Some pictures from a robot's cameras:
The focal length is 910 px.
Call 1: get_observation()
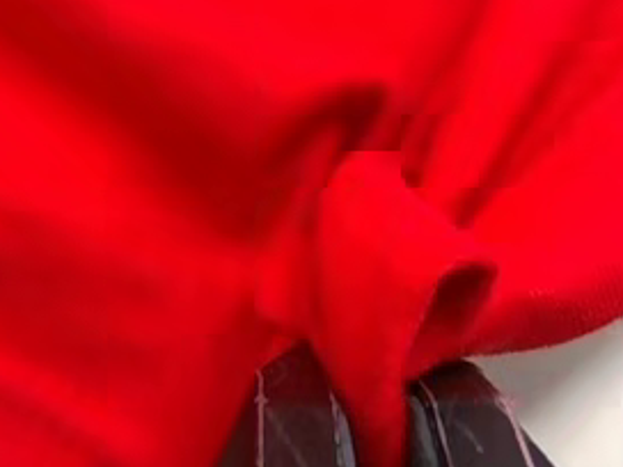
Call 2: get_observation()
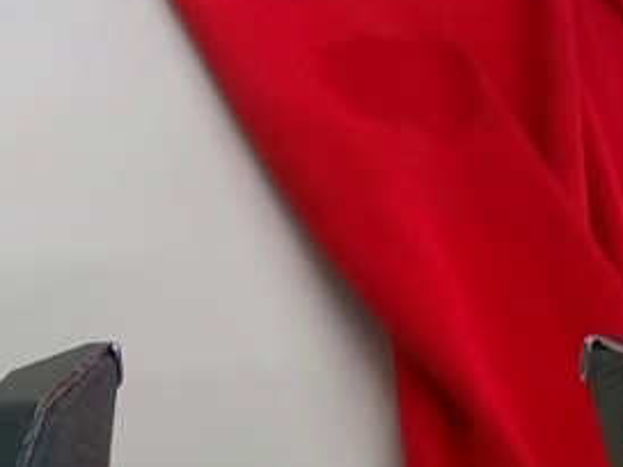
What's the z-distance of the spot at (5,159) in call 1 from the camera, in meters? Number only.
0.098
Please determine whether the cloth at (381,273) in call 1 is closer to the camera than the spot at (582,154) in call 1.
Yes
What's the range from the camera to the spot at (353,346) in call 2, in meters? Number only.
0.176
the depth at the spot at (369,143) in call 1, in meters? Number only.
0.106
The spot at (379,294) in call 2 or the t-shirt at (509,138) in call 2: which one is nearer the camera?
spot at (379,294) in call 2
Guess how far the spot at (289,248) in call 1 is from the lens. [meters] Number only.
0.101
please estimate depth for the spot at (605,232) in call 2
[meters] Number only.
0.216
